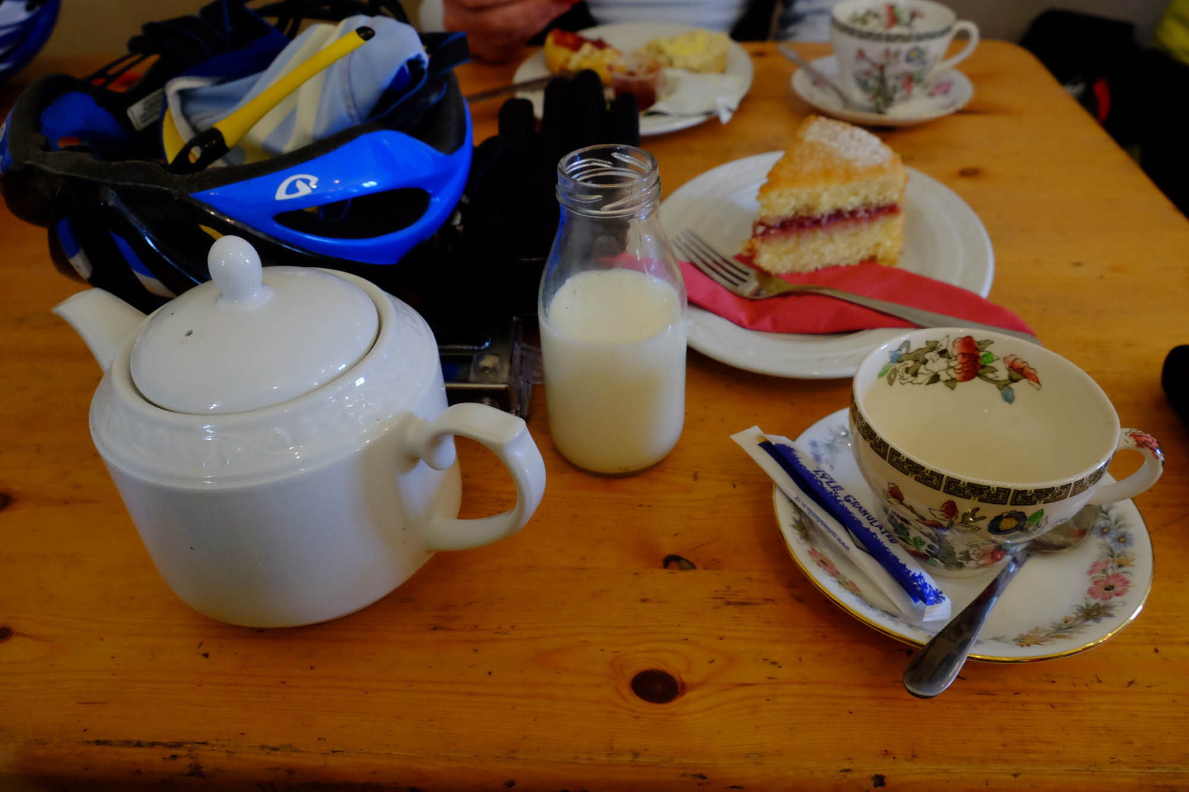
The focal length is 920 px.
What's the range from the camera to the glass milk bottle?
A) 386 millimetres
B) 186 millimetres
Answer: A
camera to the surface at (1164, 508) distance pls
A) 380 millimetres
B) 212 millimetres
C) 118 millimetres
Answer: A
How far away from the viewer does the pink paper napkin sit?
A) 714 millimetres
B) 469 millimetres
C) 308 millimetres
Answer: B
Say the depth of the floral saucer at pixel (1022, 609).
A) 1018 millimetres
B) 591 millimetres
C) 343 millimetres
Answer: C
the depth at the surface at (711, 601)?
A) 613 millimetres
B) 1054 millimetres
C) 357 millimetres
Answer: C
